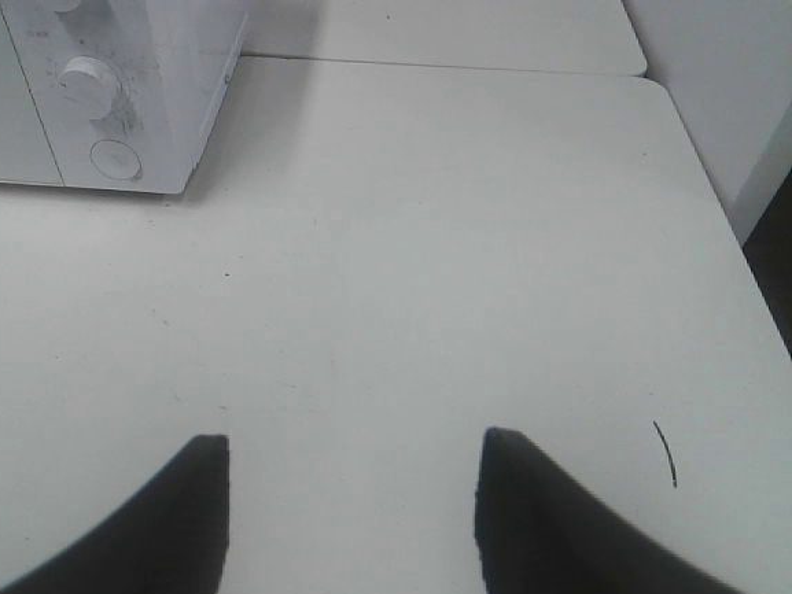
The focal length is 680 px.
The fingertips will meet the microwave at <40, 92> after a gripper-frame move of 20.2 centimeters left, 3.9 centimeters up and 38.9 centimeters forward.
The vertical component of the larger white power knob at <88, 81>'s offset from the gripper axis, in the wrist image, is 4.7 centimeters up.
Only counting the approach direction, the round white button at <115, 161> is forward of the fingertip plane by 41.1 centimeters.
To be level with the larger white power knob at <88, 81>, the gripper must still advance 36.2 centimeters.
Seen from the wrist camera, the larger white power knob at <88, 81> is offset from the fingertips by 16.0 centimeters left.
